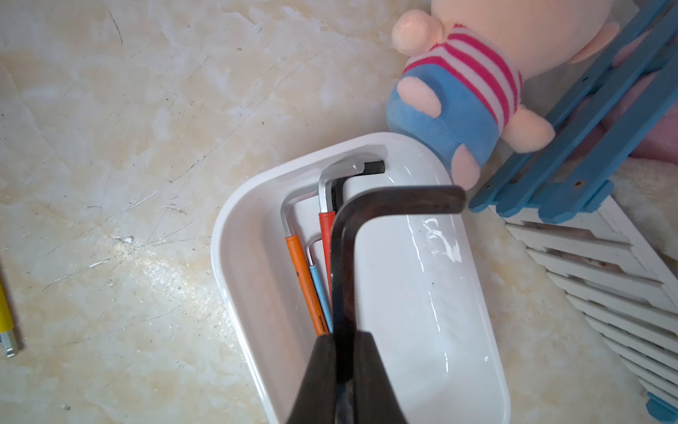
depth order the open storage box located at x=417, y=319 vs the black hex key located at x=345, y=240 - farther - The open storage box.
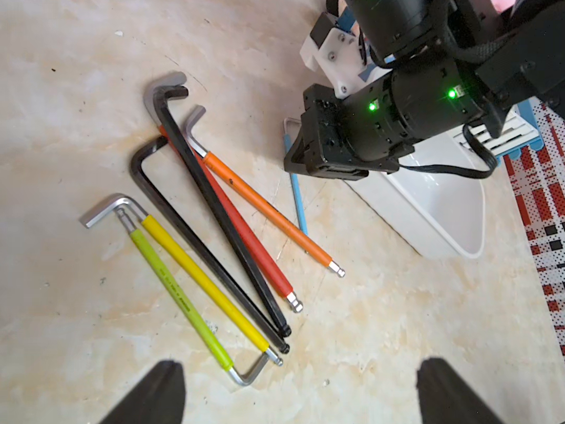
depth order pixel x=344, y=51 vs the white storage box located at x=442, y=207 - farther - The white storage box located at x=442, y=207.
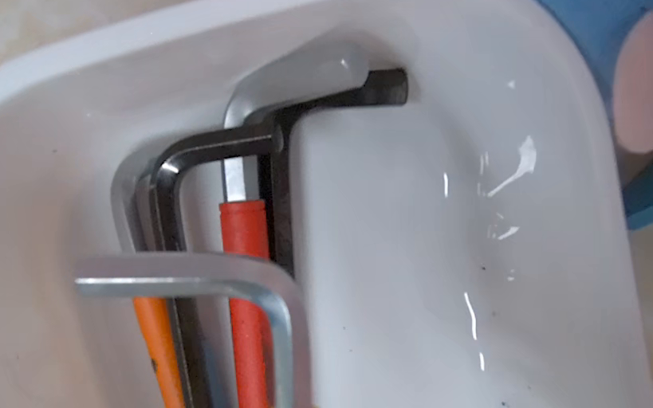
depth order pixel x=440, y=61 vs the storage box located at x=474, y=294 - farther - The storage box located at x=474, y=294.
